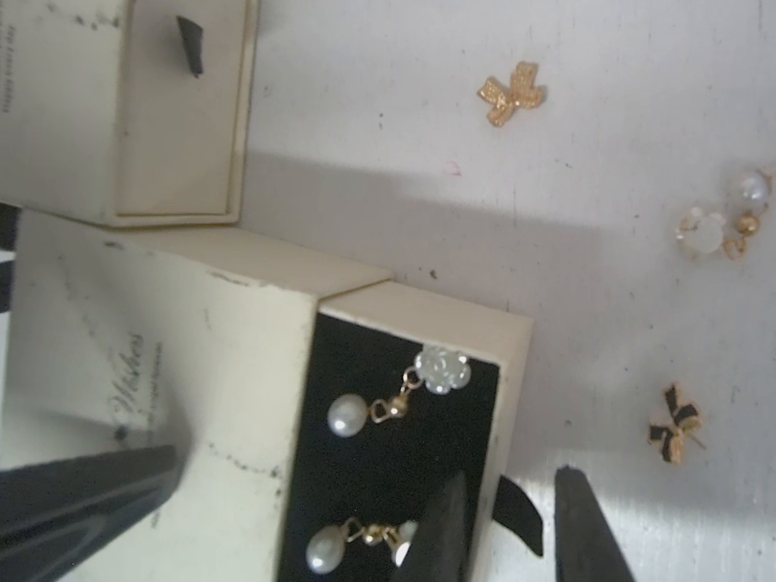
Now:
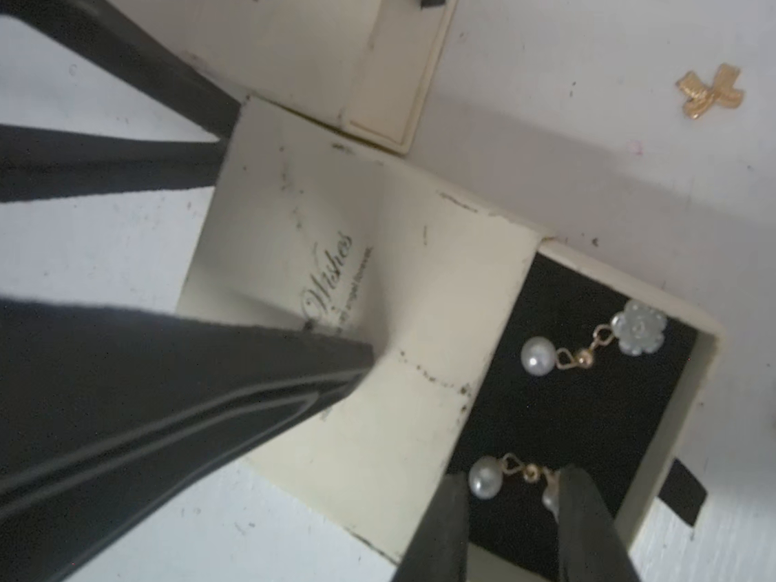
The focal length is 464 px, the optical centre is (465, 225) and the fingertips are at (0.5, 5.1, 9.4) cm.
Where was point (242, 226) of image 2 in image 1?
[41, 344]
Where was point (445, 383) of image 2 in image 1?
[257, 469]
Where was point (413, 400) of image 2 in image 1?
[231, 491]
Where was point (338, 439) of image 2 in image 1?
[171, 543]
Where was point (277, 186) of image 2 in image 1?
[64, 297]
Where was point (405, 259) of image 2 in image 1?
[194, 347]
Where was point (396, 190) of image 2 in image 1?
[171, 278]
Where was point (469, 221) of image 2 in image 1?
[244, 296]
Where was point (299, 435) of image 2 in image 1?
[129, 548]
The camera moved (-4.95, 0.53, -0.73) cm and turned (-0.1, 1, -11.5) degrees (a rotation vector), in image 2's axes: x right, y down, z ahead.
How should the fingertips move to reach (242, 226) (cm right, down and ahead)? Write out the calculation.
Match in image 1: (41, 344)
Lens distortion: small
With the camera's turn undone = (41, 344) rotated by (0.1, -1, 11.5) degrees = (11, 256)
Parallax in x = 11 - 242 = -231 px
Pixels from centre = 11 - 465 = -454 px
Depth = (focal length · move right - pixels from centre · move ahead) / parallax = (464 · (-4.95) - (-454) · (-0.73)) / (-231) = (-2296.8 - 331.42) / (-231) = -2628.22 / (-231) = 11.4 cm
Right of the camera = (x - centre x) · depth / focal length = (242 - 465) · 11.4 / 464 = -5.5 cm
Down from the camera = (y - centre y) · depth / focal length = (226 - 225) · 11.4 / 464 = 0.0 cm
Offset = (right, down, depth) - fingertips = (-5.5, 0.0, 11.4) - (0.5, 5.1, 9.4) = (-6.0, -5.1, 2.0) cm
Between the fingers? no
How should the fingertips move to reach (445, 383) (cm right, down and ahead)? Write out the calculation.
Match in image 1: (257, 469)
Lens distortion: small
With the camera's turn undone = (257, 469) rotated by (0.1, -1, 11.5) degrees = (202, 423)
Parallax in x = 202 - 445 = -243 px
Pixels from centre = 202 - 465 = -263 px
Depth = (focal length · move right - pixels from centre · move ahead) / parallax = (464 · (-4.95) - (-263) · (-0.73)) / (-243) = (-2296.8 - 191.99) / (-243) = -2488.79 / (-243) = 10.2 cm
Right of the camera ≈ -0.4 cm
Down from the camera ≈ 3.3 cm
Offset = (right, down, depth) - fingertips = (-0.4, 3.3, 10.2) - (0.5, 5.1, 9.4) = (-0.9, -1.8, 0.8) cm
Between the fingers? maybe
